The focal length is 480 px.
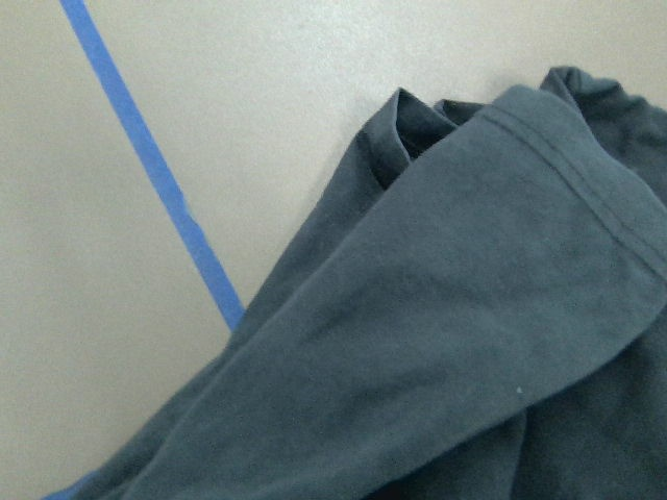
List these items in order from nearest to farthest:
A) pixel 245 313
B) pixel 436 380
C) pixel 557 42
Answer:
pixel 436 380
pixel 245 313
pixel 557 42

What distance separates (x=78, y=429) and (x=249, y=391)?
0.293 feet

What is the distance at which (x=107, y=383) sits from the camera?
20.7 cm

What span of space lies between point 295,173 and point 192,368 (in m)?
0.10

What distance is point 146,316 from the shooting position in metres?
0.21

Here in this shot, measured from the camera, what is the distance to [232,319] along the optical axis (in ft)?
0.69

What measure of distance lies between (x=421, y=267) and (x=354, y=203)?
0.05 metres

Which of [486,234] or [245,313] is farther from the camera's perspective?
[245,313]

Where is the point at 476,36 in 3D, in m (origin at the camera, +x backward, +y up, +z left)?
(-0.222, 0.098, -0.066)

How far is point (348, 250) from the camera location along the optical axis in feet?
0.58

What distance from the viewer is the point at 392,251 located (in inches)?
6.82

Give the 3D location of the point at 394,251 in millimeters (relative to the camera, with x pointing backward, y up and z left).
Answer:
(-173, -1, -21)

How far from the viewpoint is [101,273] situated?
21.3cm

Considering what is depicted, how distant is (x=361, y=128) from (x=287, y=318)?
0.308 ft

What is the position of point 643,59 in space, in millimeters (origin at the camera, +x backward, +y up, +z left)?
(-219, 86, -141)

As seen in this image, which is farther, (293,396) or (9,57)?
(9,57)

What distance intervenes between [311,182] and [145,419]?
124mm

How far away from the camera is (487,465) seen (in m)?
0.17

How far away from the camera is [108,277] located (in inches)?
8.39

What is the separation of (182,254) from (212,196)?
0.095 feet

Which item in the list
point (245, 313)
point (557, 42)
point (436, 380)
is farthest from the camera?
point (557, 42)

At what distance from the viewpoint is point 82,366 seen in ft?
0.68

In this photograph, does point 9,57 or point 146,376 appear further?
point 9,57
